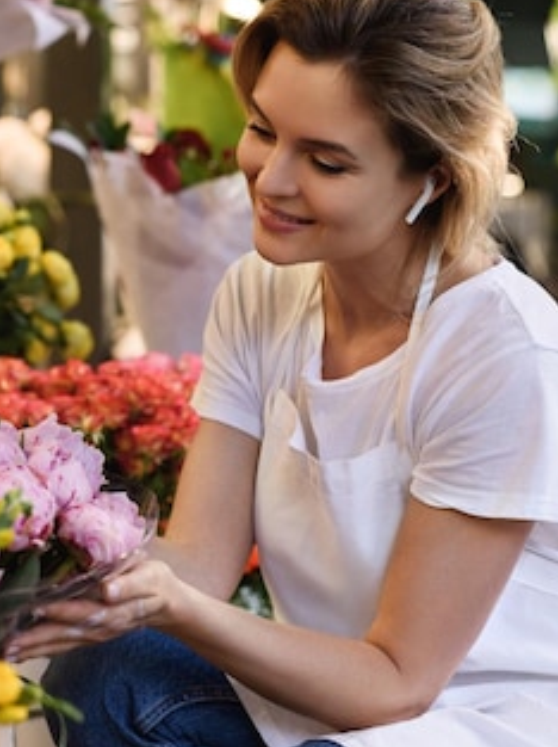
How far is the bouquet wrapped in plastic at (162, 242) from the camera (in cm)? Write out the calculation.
Edge pixels: (63, 128), (159, 353)
Actual size: about 24.6 cm
Size in the image = sqrt((159 - 63)^2 + (353 - 128)^2) = 245 px
Focal length: about 3630 px
Depth = focal length * actual size / size in the image = 3630 * 24.6 / 245 = 364.5 cm
